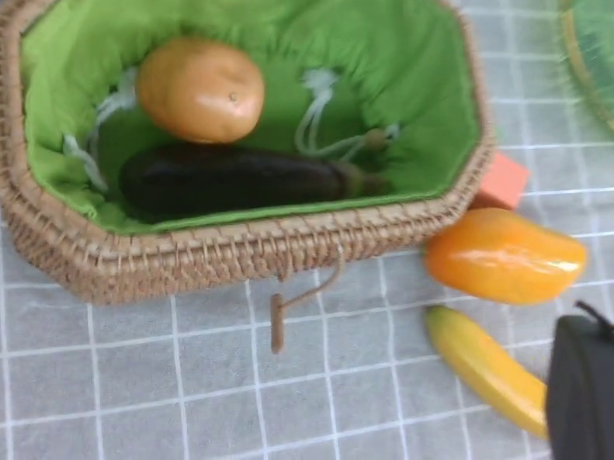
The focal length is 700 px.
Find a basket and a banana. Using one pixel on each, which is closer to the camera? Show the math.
Basket: at (113, 268), depth ≈ 32.9 cm
Banana: at (486, 368), depth ≈ 47.7 cm
Comparison: 32.9 < 47.7
Closer to the camera: basket
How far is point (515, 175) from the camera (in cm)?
51.5
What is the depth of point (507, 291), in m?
0.48
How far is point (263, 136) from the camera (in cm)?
47.7
